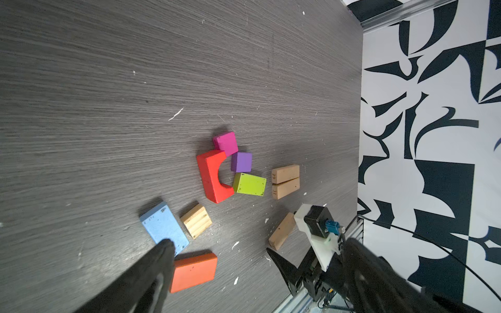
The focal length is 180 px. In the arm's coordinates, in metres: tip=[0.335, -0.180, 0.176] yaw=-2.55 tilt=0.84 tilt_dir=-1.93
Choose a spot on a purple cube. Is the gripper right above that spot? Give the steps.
Purple cube: pixel (242, 158)
Going straight down, the gripper lands at: (165, 192)
Offset right in the picture ~ 0.108 m
Offset up in the picture ~ 0.035 m
Picture right, in the arm's axes = (cos(yaw), sin(yaw)) = (cos(-2.55), sin(-2.55)) = (-0.830, -0.558)
Picture up, in the arm's axes = (-sin(yaw), cos(yaw)) = (0.558, -0.830)
Move = offset right * picture right + offset up * picture up = 0.108 * (-0.830, -0.558) + 0.035 * (0.558, -0.830) = (-0.070, -0.089) m
Target = tip + move = (0.335, -0.180) + (-0.070, -0.089) = (0.265, -0.269) m
Length of the move = sqrt((-0.070)**2 + (-0.089)**2) = 0.113 m
Lined up (within 0.02 m)? 0.113 >= 0.02, so no
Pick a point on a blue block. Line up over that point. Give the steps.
Blue block: pixel (159, 221)
Going straight down, the gripper lands at: (165, 192)
Offset right in the picture ~ -0.011 m
Offset up in the picture ~ -0.027 m
Picture right, in the arm's axes = (cos(yaw), sin(yaw)) = (cos(-2.55), sin(-2.55)) = (-0.830, -0.558)
Picture up, in the arm's axes = (-sin(yaw), cos(yaw)) = (0.558, -0.830)
Move = offset right * picture right + offset up * picture up = -0.011 * (-0.830, -0.558) + (-0.027) * (0.558, -0.830) = (-0.006, 0.029) m
Target = tip + move = (0.335, -0.180) + (-0.006, 0.029) = (0.329, -0.151) m
Length of the move = sqrt((-0.006)**2 + 0.029**2) = 0.030 m
Lined up to begin with (within 0.02 m)? 0.030 >= 0.02, so no
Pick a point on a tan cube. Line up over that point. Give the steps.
Tan cube: pixel (197, 221)
Going straight down, the gripper lands at: (165, 192)
Offset right in the picture ~ 0.035 m
Offset up in the picture ~ -0.039 m
Picture right, in the arm's axes = (cos(yaw), sin(yaw)) = (cos(-2.55), sin(-2.55)) = (-0.830, -0.558)
Picture up, in the arm's axes = (-sin(yaw), cos(yaw)) = (0.558, -0.830)
Move = offset right * picture right + offset up * picture up = 0.035 * (-0.830, -0.558) + (-0.039) * (0.558, -0.830) = (-0.051, 0.013) m
Target = tip + move = (0.335, -0.180) + (-0.051, 0.013) = (0.284, -0.167) m
Length of the move = sqrt((-0.051)**2 + 0.013**2) = 0.053 m
Lined up to begin with (within 0.02 m)? 0.053 >= 0.02, so no
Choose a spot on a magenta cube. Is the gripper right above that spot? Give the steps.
Magenta cube: pixel (225, 141)
Going straight down, the gripper lands at: (165, 192)
Offset right in the picture ~ 0.076 m
Offset up in the picture ~ 0.059 m
Picture right, in the arm's axes = (cos(yaw), sin(yaw)) = (cos(-2.55), sin(-2.55)) = (-0.830, -0.558)
Picture up, in the arm's axes = (-sin(yaw), cos(yaw)) = (0.558, -0.830)
Move = offset right * picture right + offset up * picture up = 0.076 * (-0.830, -0.558) + 0.059 * (0.558, -0.830) = (-0.030, -0.091) m
Target = tip + move = (0.335, -0.180) + (-0.030, -0.091) = (0.305, -0.271) m
Length of the move = sqrt((-0.030)**2 + (-0.091)**2) = 0.096 m
Lined up (within 0.02 m)? 0.096 >= 0.02, so no
